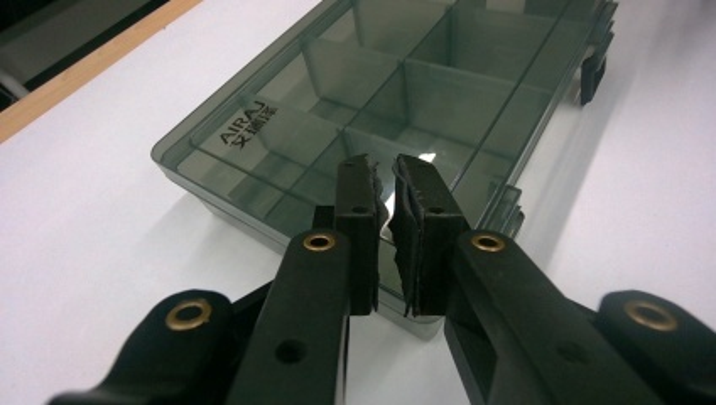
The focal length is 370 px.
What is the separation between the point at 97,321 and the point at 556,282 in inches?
7.74

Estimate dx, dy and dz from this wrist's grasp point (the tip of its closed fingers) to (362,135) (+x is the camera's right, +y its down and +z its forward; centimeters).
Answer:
(-0.8, -2.8, 3.1)

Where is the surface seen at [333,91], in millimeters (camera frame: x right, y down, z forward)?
(-14, -64, 212)

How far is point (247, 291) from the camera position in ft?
0.524

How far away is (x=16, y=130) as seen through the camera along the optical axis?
0.311 meters

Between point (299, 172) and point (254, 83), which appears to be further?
point (254, 83)

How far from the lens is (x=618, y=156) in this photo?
16.8cm

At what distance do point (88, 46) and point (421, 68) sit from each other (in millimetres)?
1738

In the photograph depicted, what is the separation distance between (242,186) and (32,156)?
0.702 ft

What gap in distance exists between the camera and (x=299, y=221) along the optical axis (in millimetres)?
123

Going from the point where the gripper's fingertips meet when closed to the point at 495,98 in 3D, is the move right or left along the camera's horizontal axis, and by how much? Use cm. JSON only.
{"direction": "right", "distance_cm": 4.8}

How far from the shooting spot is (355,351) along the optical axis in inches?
5.39

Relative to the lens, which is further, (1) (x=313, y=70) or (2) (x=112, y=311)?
(1) (x=313, y=70)

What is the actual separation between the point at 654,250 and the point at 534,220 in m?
0.043

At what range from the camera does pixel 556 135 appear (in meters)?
0.181

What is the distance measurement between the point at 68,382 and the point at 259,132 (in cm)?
12.9

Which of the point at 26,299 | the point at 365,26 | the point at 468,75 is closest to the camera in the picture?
the point at 468,75

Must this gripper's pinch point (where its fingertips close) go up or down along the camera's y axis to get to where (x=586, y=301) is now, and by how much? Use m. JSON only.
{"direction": "down", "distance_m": 0.034}

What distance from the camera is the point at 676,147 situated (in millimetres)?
165

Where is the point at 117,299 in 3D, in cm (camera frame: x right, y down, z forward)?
(-11.2, 4.5, 16.9)

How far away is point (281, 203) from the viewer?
5.09 inches

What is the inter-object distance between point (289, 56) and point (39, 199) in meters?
0.177

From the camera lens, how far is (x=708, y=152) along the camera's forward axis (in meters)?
0.161

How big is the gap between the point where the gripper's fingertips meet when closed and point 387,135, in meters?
0.076

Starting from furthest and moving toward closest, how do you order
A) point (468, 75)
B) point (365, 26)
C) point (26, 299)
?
point (365, 26) → point (26, 299) → point (468, 75)

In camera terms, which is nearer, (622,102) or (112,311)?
(112,311)

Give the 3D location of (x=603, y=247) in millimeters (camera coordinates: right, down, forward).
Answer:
(97, 18, 144)
